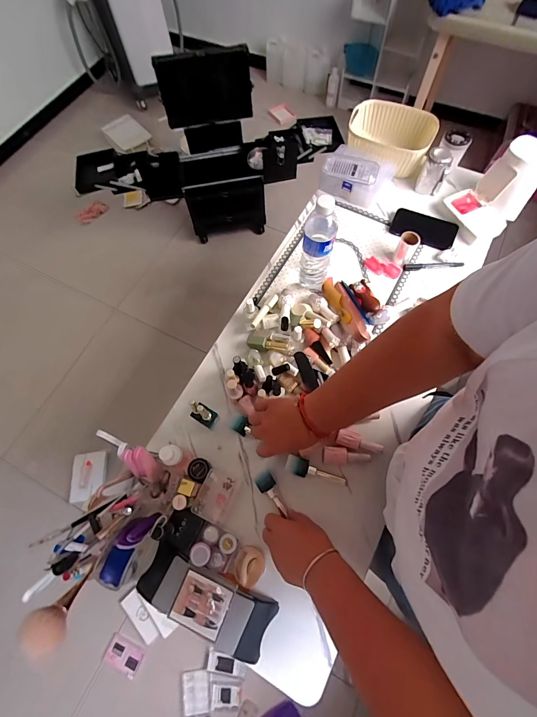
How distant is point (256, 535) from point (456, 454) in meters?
0.377

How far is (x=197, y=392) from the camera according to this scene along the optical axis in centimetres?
66.0

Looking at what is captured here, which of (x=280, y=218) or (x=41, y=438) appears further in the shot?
(x=280, y=218)

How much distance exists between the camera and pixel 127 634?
1123mm

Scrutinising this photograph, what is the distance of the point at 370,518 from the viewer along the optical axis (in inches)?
22.28

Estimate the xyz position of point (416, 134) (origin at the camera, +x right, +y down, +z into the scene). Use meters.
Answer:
(0.402, -0.607, 0.899)

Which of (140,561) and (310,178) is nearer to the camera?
(140,561)

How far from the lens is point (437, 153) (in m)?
0.791

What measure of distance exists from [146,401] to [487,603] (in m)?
1.367

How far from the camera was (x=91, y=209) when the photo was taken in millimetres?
1797

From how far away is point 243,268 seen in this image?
1948mm

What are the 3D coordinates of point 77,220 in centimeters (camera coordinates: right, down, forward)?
(-102.1, -73.9, 177.7)

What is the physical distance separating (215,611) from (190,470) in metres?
0.206

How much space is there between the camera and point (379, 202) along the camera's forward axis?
833mm

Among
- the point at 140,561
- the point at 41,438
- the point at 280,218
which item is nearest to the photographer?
the point at 140,561

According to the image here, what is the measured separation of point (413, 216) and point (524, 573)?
80.1cm

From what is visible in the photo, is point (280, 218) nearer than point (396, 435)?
No

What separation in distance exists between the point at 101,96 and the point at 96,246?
1125 millimetres

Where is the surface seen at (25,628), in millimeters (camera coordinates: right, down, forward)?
(-274, 304, 374)

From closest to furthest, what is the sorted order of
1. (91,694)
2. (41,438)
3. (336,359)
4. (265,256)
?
(336,359) → (91,694) → (41,438) → (265,256)

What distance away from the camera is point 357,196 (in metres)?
0.830

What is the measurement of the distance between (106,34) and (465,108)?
213.0cm

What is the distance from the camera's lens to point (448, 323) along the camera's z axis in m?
0.381
